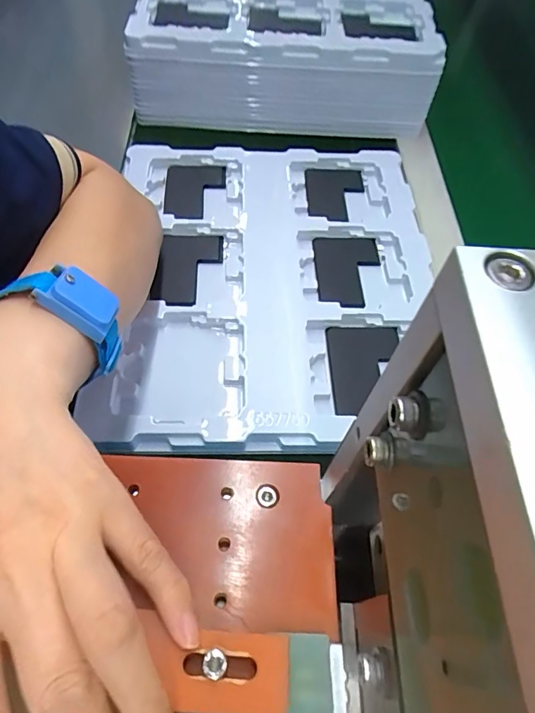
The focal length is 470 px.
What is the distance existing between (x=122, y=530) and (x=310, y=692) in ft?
0.27

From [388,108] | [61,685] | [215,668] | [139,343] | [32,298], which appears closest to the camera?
[61,685]

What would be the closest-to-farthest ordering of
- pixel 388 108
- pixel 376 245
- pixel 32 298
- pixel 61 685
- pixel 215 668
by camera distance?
pixel 61 685 < pixel 215 668 < pixel 32 298 < pixel 376 245 < pixel 388 108

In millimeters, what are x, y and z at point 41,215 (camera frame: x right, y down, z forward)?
(-131, -82, 264)

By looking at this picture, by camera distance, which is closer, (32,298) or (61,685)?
(61,685)

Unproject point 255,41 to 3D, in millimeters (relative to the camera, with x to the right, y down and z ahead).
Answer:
(-13, -331, 488)

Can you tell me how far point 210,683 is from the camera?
154 millimetres

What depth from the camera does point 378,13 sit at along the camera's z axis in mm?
533

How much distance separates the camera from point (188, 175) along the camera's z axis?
0.47 meters

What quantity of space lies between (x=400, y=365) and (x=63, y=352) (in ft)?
0.49

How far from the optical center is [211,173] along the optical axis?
0.47 m

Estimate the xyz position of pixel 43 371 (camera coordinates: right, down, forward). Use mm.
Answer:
(-95, 6, 194)

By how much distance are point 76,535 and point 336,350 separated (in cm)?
26.9

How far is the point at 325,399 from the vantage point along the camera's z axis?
0.34m

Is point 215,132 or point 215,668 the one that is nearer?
point 215,668

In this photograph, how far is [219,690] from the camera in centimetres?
15.3

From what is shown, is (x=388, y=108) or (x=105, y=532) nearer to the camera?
(x=105, y=532)

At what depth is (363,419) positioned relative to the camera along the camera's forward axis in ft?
0.51

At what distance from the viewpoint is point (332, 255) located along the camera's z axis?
44.2 centimetres

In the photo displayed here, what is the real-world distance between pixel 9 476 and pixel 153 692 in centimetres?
8.1

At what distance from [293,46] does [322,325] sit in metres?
0.30

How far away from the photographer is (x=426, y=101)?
0.50m
